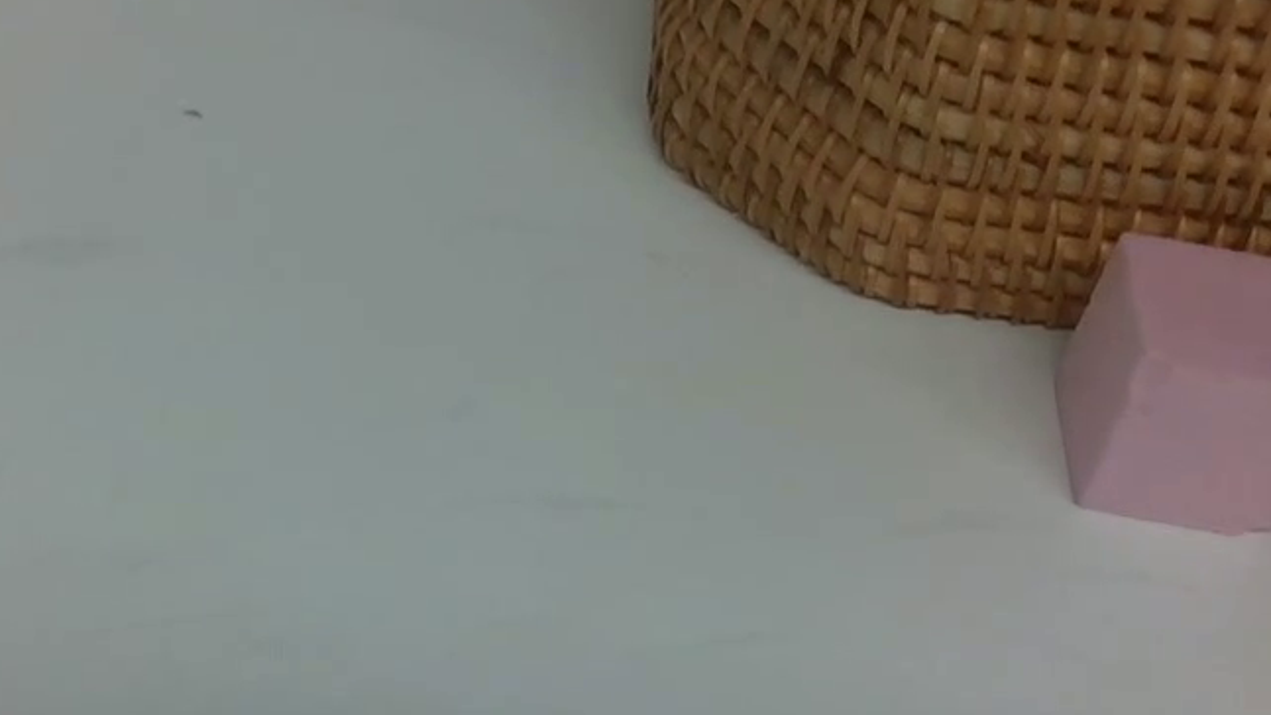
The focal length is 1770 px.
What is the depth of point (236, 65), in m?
0.373
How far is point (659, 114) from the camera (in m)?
0.366
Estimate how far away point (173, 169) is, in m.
0.342
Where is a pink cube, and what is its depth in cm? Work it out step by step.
Location: (1205, 384)
Endpoints: (1182, 526), (1231, 251)
Apparent size = √((1231 − 1182)² + (526 − 251)²) = 279 px
Real size ≈ 4.8 cm
Depth = focal length × real size ÷ apparent size = 1770 × 4.8 ÷ 279 = 30.5 cm
